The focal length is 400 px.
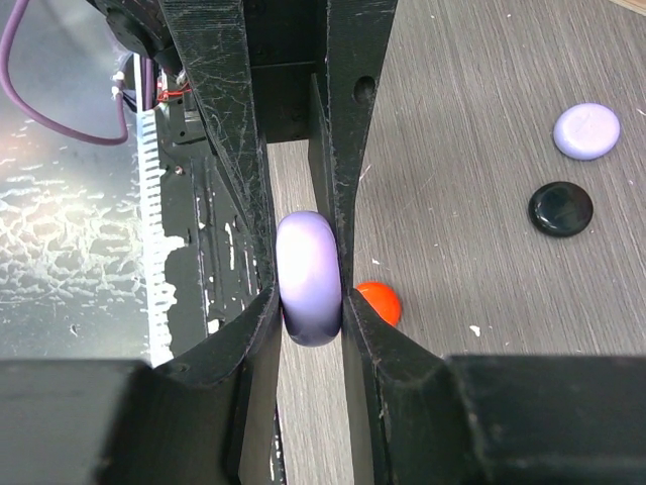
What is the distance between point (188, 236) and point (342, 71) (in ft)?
1.097

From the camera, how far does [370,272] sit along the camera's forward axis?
376mm

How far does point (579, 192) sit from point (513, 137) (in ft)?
0.252

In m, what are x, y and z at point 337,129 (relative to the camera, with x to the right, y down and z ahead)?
(0.007, -0.039, 0.133)

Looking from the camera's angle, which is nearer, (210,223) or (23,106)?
(23,106)

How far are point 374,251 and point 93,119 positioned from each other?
378mm

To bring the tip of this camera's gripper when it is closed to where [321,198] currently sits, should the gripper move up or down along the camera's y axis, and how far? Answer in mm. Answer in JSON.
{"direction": "up", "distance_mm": 38}

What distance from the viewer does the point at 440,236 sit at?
36.7 centimetres

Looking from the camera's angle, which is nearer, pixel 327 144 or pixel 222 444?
pixel 222 444

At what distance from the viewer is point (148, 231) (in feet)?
1.425

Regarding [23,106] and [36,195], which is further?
[36,195]

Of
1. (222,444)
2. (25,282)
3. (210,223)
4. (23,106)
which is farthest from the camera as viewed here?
(25,282)

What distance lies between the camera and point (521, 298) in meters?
0.342

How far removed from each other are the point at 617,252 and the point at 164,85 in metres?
0.486

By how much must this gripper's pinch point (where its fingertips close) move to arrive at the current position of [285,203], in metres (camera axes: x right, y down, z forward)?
(-0.031, -0.062, 0.257)

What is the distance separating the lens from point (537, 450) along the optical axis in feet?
0.096

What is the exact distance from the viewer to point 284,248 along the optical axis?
130 mm

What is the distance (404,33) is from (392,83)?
56 millimetres

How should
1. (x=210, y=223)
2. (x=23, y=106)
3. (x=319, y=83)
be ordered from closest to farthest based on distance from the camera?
(x=319, y=83)
(x=23, y=106)
(x=210, y=223)

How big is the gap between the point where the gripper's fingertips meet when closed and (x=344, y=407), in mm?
249

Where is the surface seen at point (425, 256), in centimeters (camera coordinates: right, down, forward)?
(10.0, 0.8, 36.7)

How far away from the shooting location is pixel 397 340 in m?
0.091

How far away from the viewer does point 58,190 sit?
47.3cm

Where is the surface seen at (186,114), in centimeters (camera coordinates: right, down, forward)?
(-14.6, -14.8, 44.0)

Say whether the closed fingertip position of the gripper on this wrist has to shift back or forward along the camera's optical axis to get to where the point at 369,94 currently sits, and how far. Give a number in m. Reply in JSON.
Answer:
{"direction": "back", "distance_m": 0.019}

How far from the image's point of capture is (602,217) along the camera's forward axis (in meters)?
0.338

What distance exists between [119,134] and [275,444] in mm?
384
